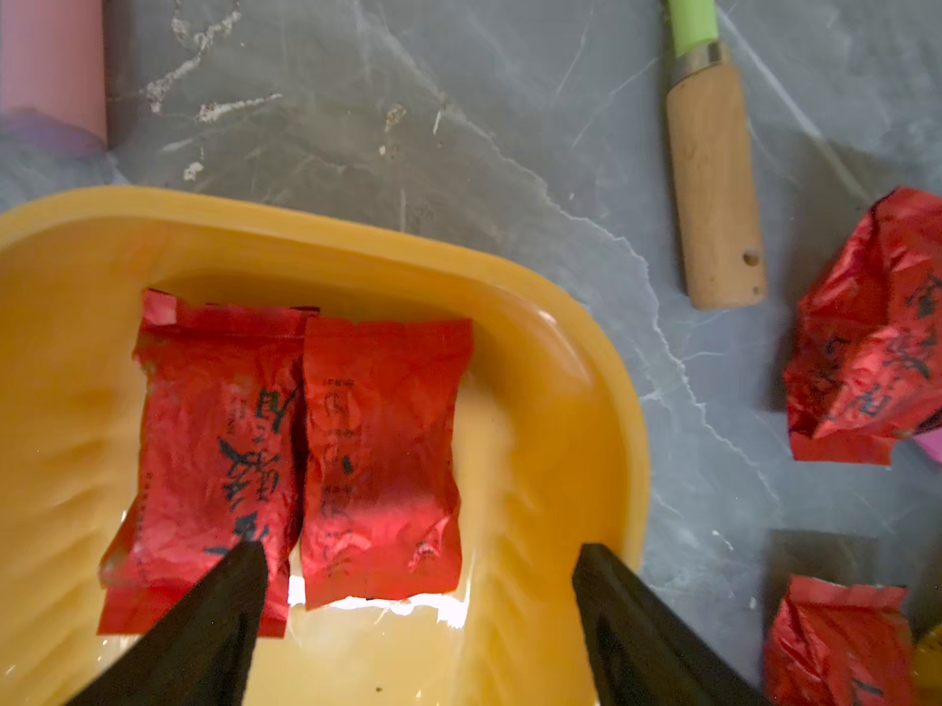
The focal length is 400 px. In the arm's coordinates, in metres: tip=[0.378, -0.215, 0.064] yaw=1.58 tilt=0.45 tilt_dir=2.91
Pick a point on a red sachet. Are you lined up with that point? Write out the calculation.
Red sachet: at (381, 548)
Going straight down, the gripper lands at: (404, 518)
Gap right in the picture ≈ -0.007 m
Gap up in the picture ≈ -0.010 m
Picture right, in the arm's axes = (cos(yaw), sin(yaw)) = (cos(1.58), sin(1.58)) = (-0.009, 1.000)
Picture up, in the arm's axes = (-sin(yaw), cos(yaw)) = (-1.000, -0.009)
Move = gap right * picture right + gap up * picture up = -0.007 * (-0.009, 1.000) + (-0.010) * (-1.000, -0.009) = (0.010, -0.007) m
Target = tip + move = (0.378, -0.215) + (0.010, -0.007) = (0.388, -0.222) m
Distance to move = sqrt(0.010^2 + (-0.007)^2) = 0.012 m
Lined up (within 0.02 m)? 0.012 < 0.02, so yes
